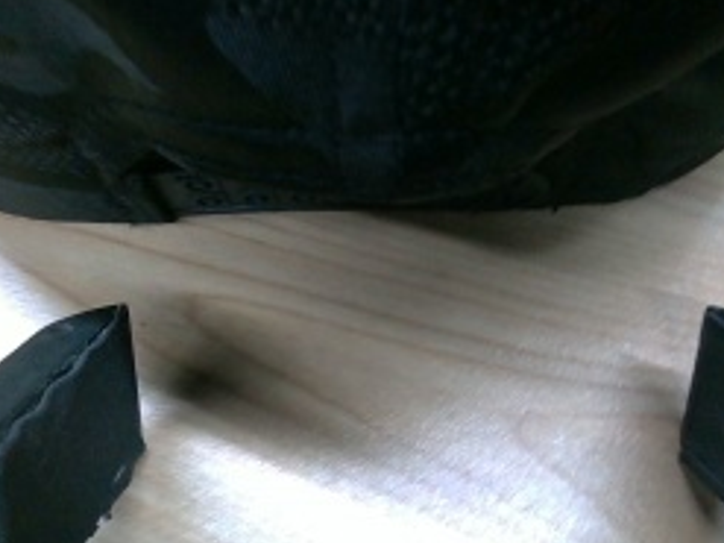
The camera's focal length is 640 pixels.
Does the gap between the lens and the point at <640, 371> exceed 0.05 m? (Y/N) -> Y
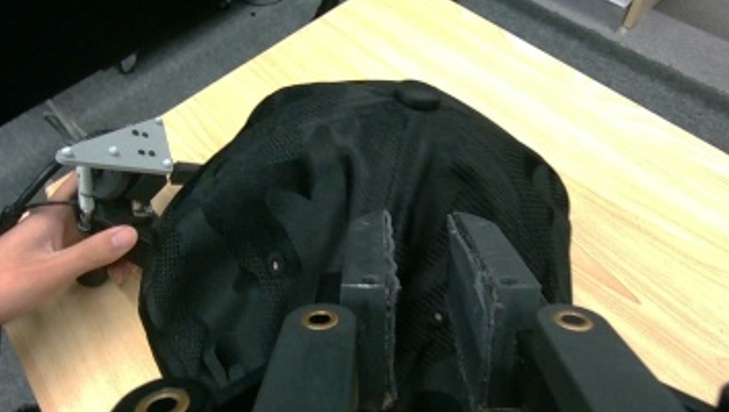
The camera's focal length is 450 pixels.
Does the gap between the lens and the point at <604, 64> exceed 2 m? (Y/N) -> N
